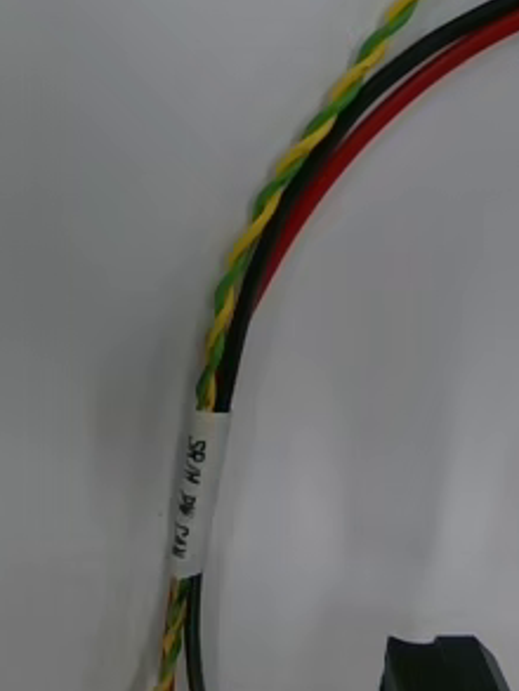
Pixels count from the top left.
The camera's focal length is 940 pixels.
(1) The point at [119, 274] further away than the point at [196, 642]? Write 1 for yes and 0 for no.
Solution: 0
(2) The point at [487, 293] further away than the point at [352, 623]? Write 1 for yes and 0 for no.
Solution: 0
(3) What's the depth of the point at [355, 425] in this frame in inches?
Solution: 4.4
